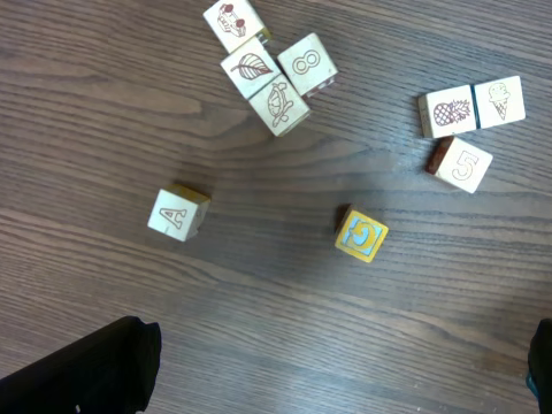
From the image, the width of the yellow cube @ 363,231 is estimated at 32 mm.
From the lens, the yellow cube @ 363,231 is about 265 mm away.
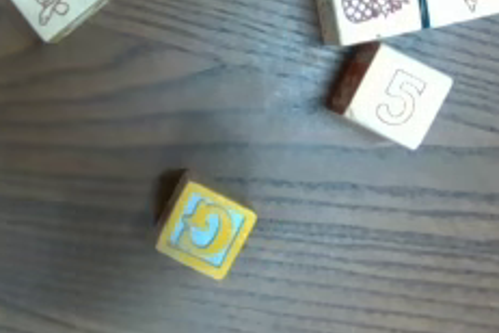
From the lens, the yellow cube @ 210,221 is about 265 mm away.
